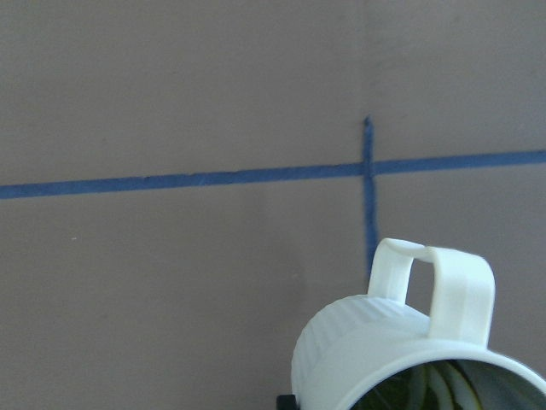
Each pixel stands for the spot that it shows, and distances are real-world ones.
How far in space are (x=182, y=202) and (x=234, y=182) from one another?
0.041 metres

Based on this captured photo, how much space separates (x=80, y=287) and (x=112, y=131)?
116 mm

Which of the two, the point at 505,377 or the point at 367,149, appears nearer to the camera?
the point at 505,377

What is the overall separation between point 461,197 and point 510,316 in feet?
0.310

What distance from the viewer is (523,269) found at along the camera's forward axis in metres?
0.297

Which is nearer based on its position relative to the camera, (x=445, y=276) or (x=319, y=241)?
(x=445, y=276)

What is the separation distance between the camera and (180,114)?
0.299 metres

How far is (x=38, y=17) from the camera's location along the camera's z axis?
11.84 inches

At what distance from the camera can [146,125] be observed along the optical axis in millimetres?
297

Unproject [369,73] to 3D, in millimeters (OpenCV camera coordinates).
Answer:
(74, -103, 306)

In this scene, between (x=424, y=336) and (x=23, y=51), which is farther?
(x=23, y=51)

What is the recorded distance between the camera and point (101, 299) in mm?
285

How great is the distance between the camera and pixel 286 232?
0.294 meters

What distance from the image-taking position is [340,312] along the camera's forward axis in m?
0.200

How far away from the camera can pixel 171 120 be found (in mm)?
298

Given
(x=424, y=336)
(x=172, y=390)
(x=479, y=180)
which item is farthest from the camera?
(x=479, y=180)

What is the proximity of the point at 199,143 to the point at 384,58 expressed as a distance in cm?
15.7

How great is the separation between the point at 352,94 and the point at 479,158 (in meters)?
0.109

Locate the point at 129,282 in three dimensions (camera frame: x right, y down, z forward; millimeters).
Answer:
(-104, 54, 286)

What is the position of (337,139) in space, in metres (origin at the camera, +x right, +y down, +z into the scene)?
(0.049, -0.051, 0.301)

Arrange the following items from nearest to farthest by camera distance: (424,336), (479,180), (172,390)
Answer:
1. (424,336)
2. (172,390)
3. (479,180)

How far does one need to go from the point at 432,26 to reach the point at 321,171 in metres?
0.146

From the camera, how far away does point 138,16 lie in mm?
303
